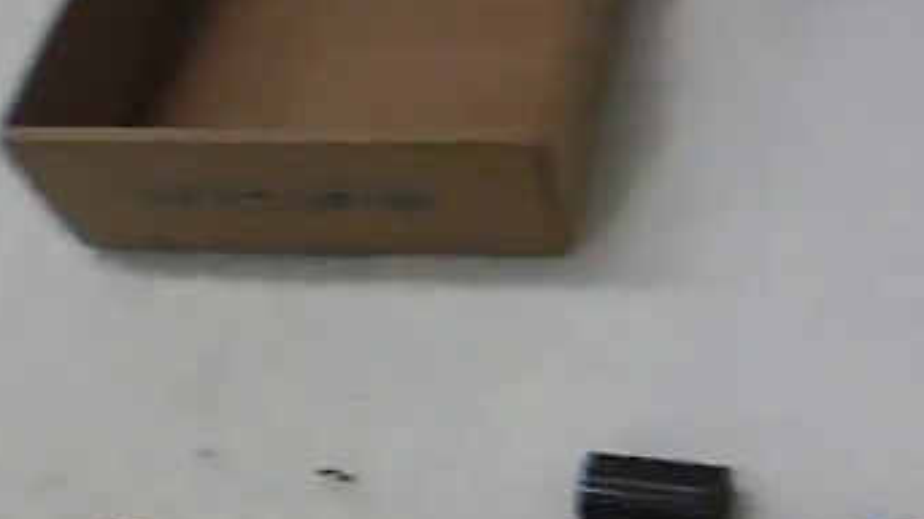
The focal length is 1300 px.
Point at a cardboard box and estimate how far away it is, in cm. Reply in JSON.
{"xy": [336, 58], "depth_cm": 39.4}
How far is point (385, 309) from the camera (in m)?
0.355
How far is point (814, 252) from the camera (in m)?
0.332
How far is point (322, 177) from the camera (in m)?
0.336
